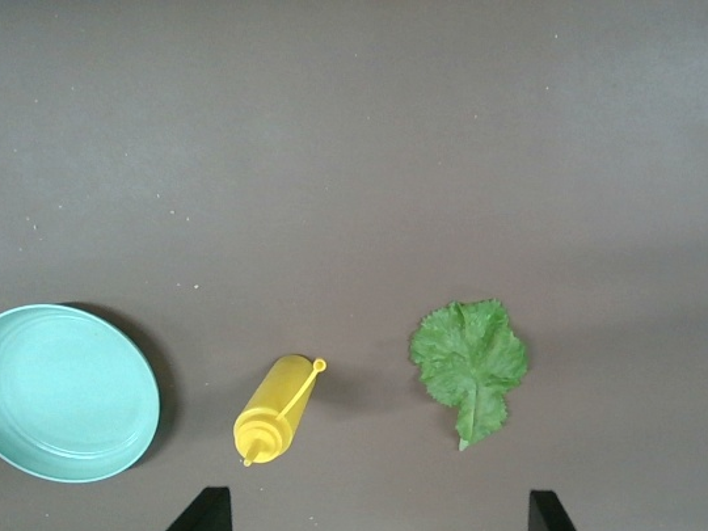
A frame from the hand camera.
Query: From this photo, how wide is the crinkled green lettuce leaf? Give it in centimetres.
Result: 10.9
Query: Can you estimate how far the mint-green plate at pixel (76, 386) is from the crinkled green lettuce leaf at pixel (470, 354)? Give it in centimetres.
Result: 42.3
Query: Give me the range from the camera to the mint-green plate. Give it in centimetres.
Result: 54.0
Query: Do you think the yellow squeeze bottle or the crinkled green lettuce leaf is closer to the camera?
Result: yellow squeeze bottle
